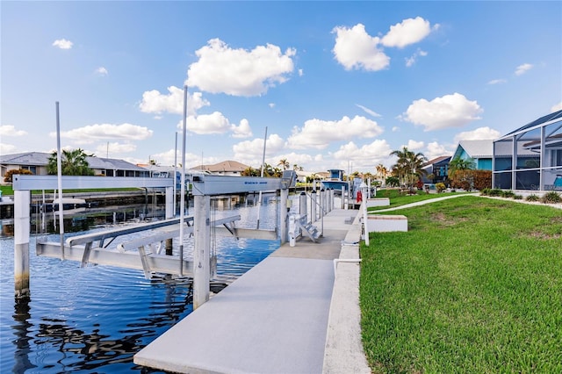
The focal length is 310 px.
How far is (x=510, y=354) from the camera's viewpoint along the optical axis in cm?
318

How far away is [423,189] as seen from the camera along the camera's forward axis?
46156mm

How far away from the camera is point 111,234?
866 cm

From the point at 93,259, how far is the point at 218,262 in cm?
436

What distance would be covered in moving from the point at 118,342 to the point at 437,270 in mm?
6260

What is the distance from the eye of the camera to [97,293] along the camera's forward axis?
336 inches

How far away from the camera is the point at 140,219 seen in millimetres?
25531

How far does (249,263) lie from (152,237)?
3.90 metres

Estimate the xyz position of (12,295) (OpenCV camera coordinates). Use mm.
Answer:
(-7298, 2950, 8445)

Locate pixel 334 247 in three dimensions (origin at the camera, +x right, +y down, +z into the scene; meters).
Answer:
(1.76, 1.99, 10.27)

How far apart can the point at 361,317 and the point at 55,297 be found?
27.5ft

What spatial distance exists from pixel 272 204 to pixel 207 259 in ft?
113

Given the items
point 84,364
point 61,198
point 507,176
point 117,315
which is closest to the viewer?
point 84,364

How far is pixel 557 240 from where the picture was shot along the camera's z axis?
22.5 feet

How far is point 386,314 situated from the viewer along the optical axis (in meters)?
4.19

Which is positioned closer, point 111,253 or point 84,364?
point 84,364

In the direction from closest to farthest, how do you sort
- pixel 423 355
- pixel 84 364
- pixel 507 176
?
pixel 423 355, pixel 84 364, pixel 507 176

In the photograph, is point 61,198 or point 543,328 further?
point 61,198

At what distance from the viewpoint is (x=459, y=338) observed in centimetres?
353

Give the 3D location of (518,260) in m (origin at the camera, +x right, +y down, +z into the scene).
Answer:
(4.59, 1.42, 6.00)

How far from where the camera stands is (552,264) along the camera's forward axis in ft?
18.1

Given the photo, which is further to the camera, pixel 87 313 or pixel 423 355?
pixel 87 313

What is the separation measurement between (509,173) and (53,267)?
2291cm
